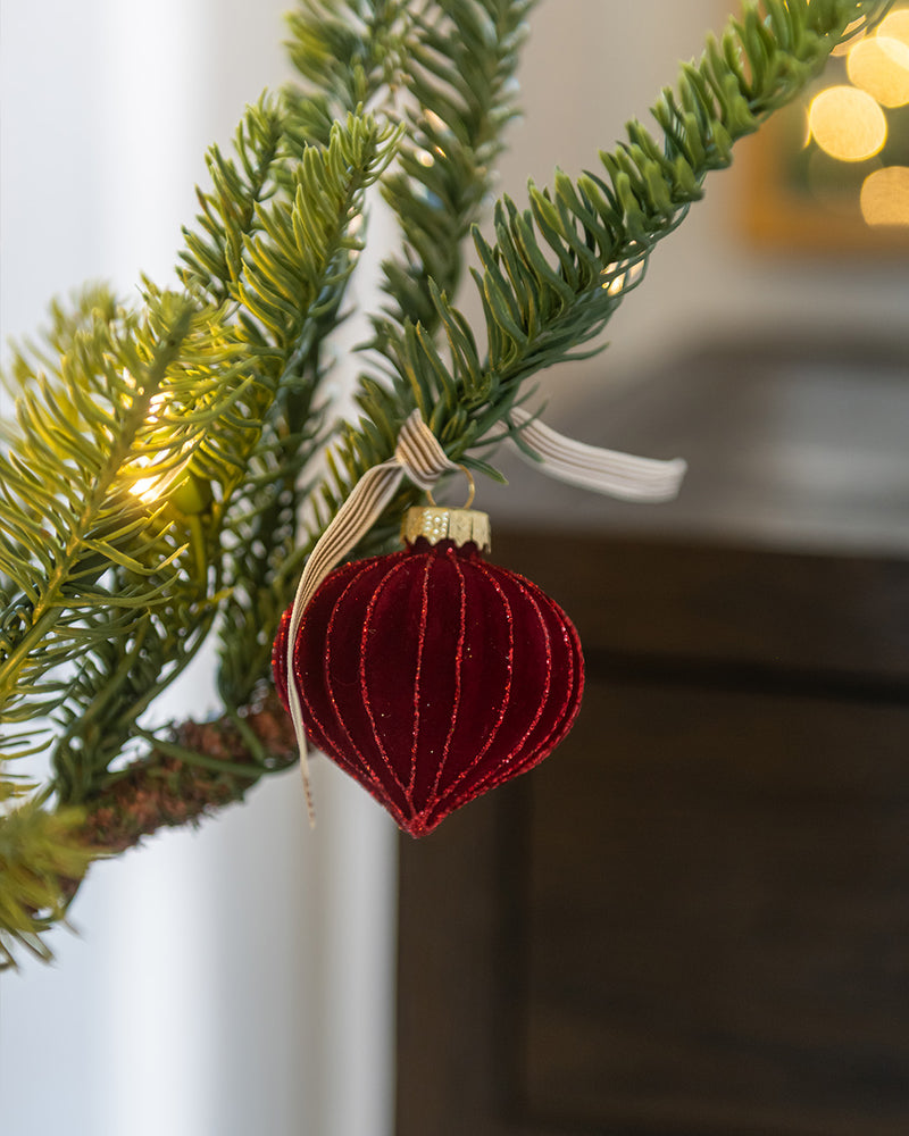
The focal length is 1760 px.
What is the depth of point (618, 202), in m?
0.411
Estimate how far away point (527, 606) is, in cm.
43.2
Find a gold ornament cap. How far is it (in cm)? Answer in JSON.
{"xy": [447, 526], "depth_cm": 44.7}
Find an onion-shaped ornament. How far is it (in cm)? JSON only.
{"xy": [433, 670], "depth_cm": 41.8}
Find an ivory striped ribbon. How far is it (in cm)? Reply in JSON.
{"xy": [426, 475], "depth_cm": 43.6}
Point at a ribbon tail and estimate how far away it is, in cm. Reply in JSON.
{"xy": [349, 533], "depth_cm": 43.8}
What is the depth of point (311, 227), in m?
0.413
